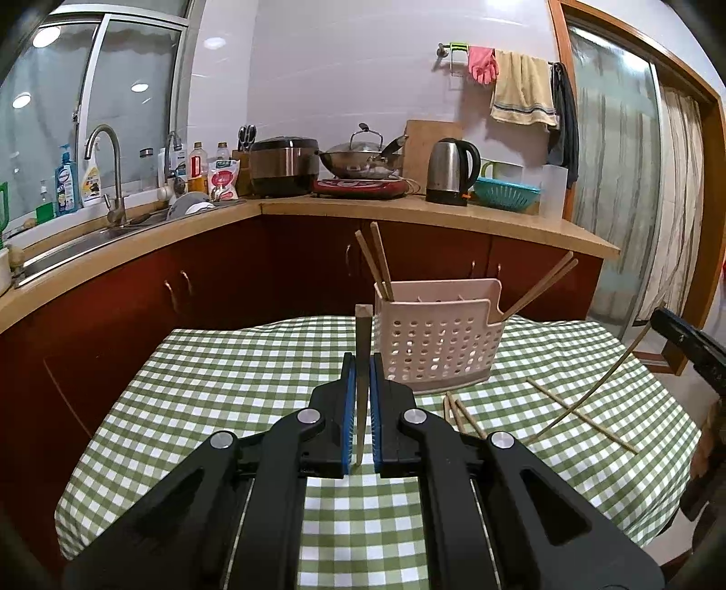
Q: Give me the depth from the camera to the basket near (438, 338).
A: 0.334 m
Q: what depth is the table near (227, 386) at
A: 0.363 m
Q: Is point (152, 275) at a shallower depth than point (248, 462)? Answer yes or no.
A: no
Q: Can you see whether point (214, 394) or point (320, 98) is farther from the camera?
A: point (320, 98)
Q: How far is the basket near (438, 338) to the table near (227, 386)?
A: 0.305 m
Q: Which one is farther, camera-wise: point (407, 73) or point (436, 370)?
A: point (407, 73)
